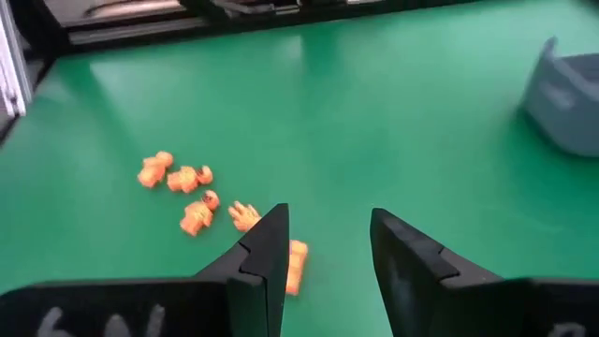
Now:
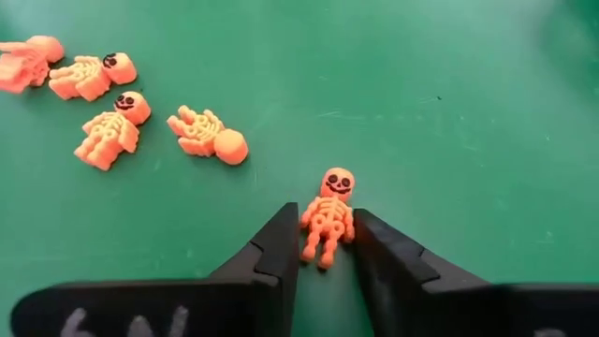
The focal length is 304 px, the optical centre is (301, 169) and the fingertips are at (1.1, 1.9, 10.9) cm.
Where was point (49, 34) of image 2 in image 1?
[167, 150]
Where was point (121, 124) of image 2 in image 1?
[203, 209]
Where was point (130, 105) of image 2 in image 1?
[209, 199]
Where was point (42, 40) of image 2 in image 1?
[163, 155]
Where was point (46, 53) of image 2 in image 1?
[165, 163]
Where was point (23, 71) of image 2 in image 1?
[154, 175]
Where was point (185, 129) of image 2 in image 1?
[237, 215]
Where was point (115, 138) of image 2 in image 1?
[200, 217]
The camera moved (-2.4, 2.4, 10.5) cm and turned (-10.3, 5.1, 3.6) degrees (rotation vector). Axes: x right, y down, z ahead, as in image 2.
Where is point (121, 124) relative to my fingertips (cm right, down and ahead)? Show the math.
Same point in image 1: (203, 209)
Lens distortion: small
Without the rotation = (203, 209) rotated by (10.3, -5.1, -3.6) degrees = (174, 162)
Disparity in x = 174 - 121 = 53 px
Pixels from centre = 174 - 301 = -127 px
Depth = (focal length × move right - pixels from centre × move ahead) / disparity = (304 × (-2.4) - (-127) × 10.5) / 53 = (-729.6 - (-1333.5)) / 53 = 603.9 / 53 = 11.4 cm
Right of the camera = (x - centre x) × depth / focal length = (121 - 301) × 11.4 / 304 = -6.8 cm
Down from the camera = (y - centre y) × depth / focal length = (124 - 169) × 11.4 / 304 = -1.7 cm
Offset = (right, down, depth) - fingertips = (-6.8, -1.7, 11.4) - (1.1, 1.9, 10.9) = (-7.9, -3.6, 0.5) cm
Would closing now pinch that exact spot? no
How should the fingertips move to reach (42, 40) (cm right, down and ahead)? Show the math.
Same point in image 1: (163, 155)
Lens distortion: small
Without the rotation = (163, 155) rotated by (10.3, -5.1, -3.6) degrees = (123, 108)
Disparity in x = 123 - 42 = 81 px
Pixels from centre = 123 - 301 = -178 px
Depth = (focal length × move right - pixels from centre × move ahead) / disparity = (304 × (-2.4) - (-178) × 10.5) / 81 = (-729.6 - (-1869)) / 81 = 1139.4 / 81 = 14.1 cm
Right of the camera ≈ -12.2 cm
Down from the camera ≈ -6.1 cm
Offset = (right, down, depth) - fingertips = (-12.2, -6.1, 14.1) - (1.1, 1.9, 10.9) = (-13.3, -8.0, 3.2) cm
Would closing now pinch that exact spot? no
